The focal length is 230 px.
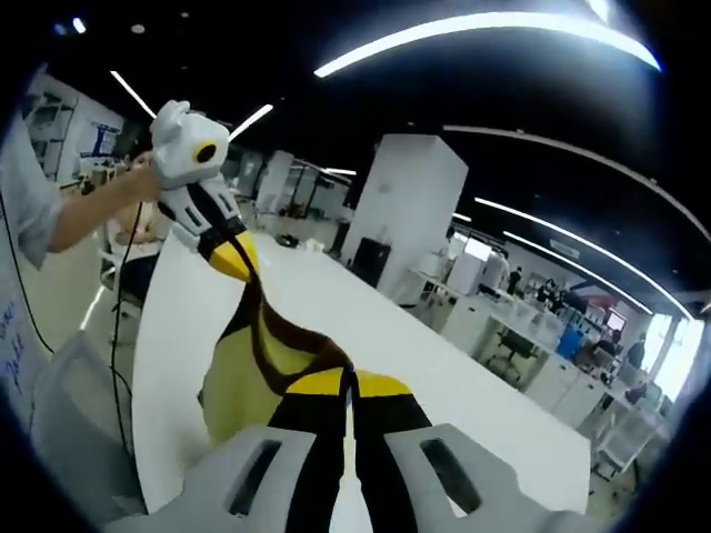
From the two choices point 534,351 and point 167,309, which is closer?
point 167,309

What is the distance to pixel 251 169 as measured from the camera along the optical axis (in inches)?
236.58

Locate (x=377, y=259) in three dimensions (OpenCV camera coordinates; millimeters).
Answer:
(320, -104, 2910)

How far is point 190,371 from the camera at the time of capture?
38.8cm

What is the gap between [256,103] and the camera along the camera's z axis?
3592 millimetres

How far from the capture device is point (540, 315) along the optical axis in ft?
5.600

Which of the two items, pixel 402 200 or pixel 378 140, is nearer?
pixel 402 200

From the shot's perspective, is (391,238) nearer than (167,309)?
No

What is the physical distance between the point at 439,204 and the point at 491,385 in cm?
284.5

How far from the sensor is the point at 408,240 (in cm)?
301.5

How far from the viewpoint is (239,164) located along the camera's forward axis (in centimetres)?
578.3

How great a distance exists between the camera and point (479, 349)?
91.40 inches

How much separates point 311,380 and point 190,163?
0.213 metres

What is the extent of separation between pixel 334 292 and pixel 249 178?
6307 millimetres

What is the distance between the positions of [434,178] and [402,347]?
2.702 m

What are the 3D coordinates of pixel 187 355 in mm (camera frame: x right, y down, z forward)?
(-380, 205, 421)

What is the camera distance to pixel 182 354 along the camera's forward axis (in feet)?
1.365

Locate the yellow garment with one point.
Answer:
[249, 372]
